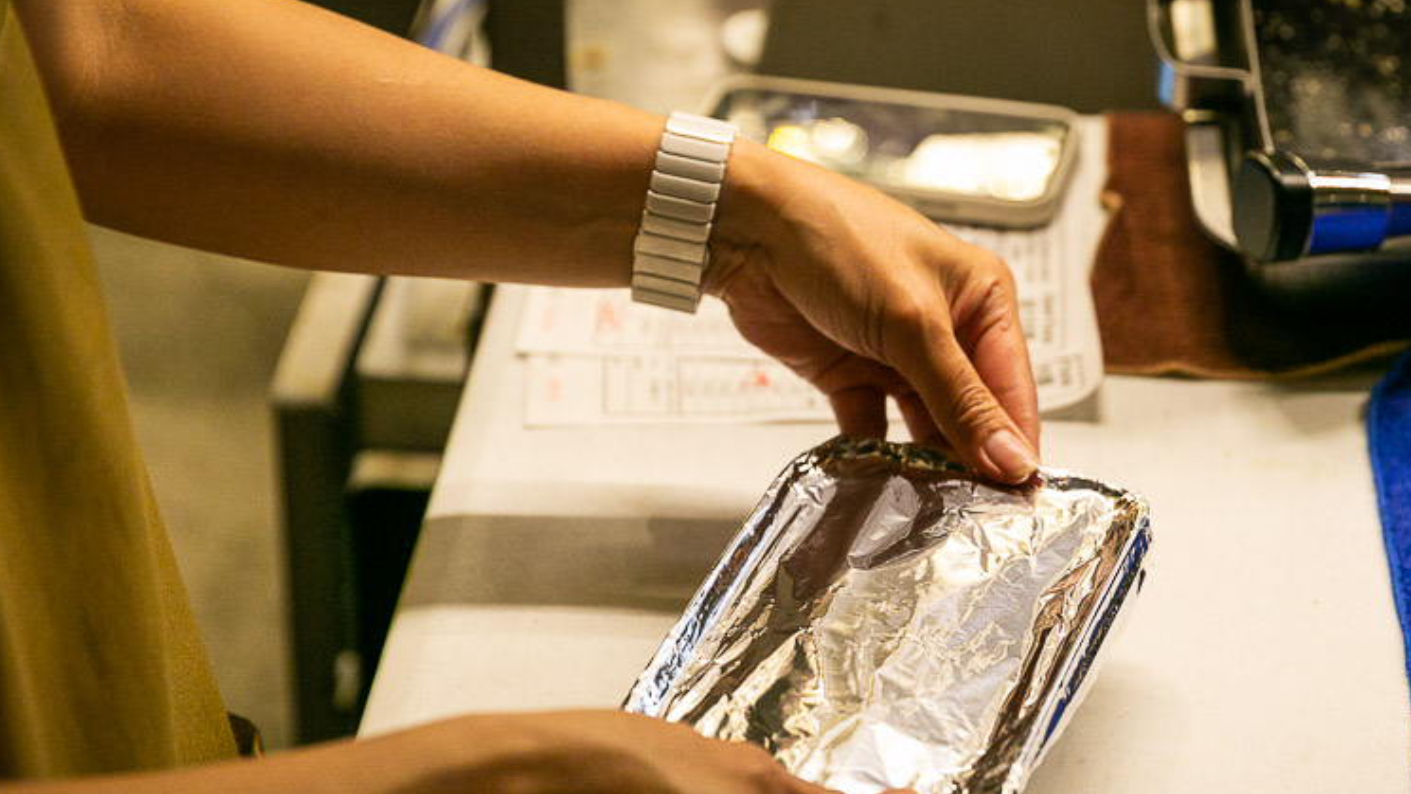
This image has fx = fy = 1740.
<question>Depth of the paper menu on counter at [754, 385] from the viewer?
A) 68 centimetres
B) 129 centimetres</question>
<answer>A</answer>
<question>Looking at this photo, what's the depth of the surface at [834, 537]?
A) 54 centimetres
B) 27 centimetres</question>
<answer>A</answer>
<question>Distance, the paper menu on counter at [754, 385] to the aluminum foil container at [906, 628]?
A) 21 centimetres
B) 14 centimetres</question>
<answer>A</answer>
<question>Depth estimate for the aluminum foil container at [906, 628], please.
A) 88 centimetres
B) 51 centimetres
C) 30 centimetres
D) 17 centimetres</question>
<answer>B</answer>
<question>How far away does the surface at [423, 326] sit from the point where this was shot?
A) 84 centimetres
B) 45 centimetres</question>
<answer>A</answer>
